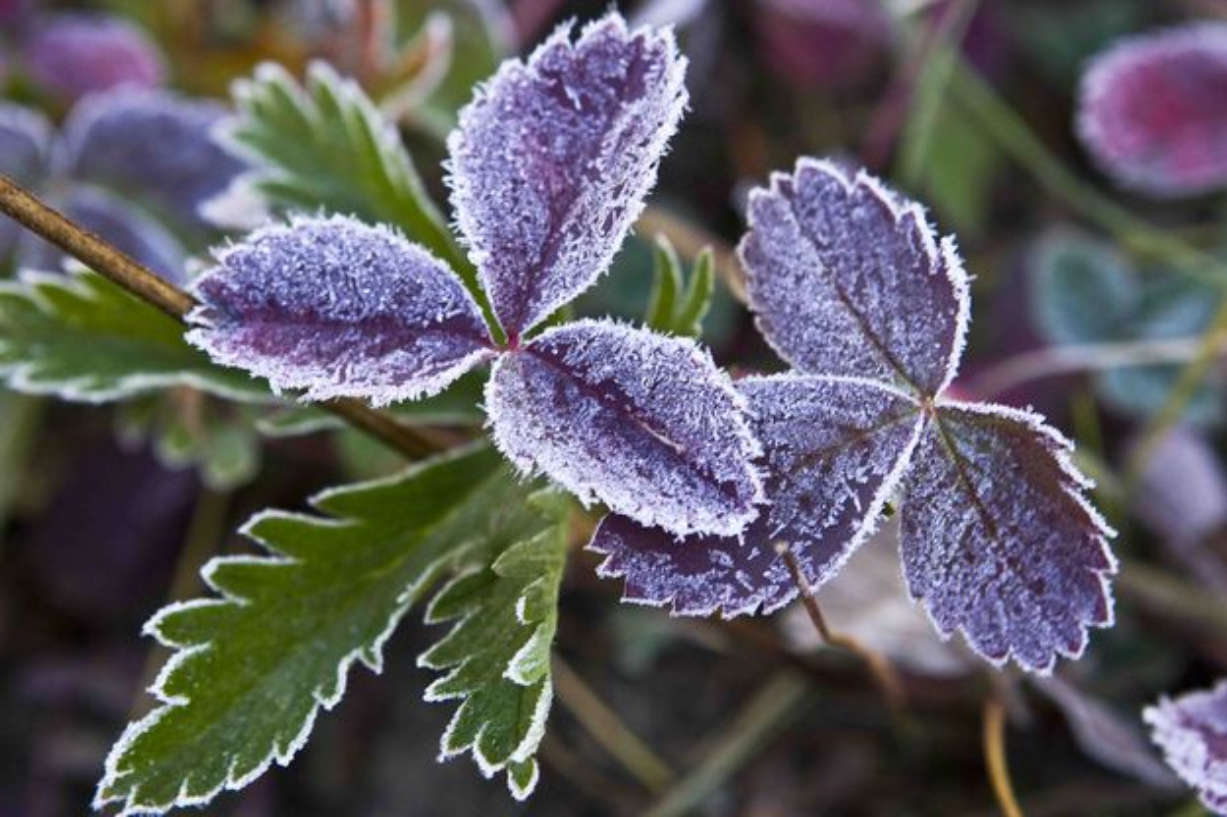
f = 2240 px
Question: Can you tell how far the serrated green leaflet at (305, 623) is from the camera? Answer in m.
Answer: About 0.201 metres.

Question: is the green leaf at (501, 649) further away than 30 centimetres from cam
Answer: No

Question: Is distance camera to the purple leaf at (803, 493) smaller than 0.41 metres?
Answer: Yes

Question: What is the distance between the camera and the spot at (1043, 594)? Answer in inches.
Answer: 7.4 inches from the camera.

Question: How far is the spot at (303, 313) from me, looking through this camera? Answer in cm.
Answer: Roughly 18.3 centimetres from the viewpoint.

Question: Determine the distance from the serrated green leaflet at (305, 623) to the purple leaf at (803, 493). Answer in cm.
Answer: Straight line: 4.8 centimetres.

